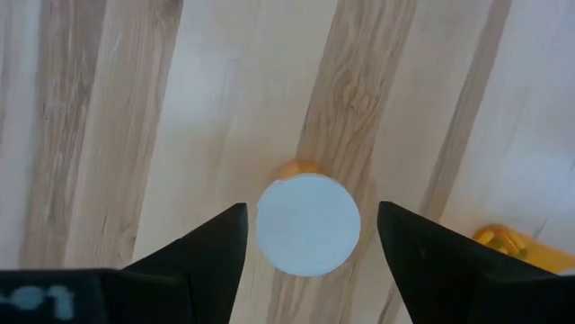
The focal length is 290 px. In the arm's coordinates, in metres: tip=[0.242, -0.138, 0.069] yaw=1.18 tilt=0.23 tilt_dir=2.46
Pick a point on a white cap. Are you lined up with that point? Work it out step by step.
White cap: pixel (308, 224)
Going straight down, the gripper lands at: (310, 205)
Error right in the image ~ -0.002 m
Error up in the image ~ -0.008 m
Image right, in the arm's axes = (cos(yaw), sin(yaw)) = (cos(1.18), sin(1.18)) = (0.381, 0.925)
Image up, in the arm's axes = (-sin(yaw), cos(yaw)) = (-0.925, 0.381)
Move = error right * image right + error up * image up = -0.002 * (0.381, 0.925) + (-0.008) * (-0.925, 0.381) = (0.007, -0.005) m
New position = tip + move = (0.242, -0.138) + (0.007, -0.005) = (0.249, -0.143) m
Length of the move = sqrt(0.007**2 + (-0.005)**2) = 0.009 m
Lined up (within 0.02 m)? 0.009 < 0.02, so yes
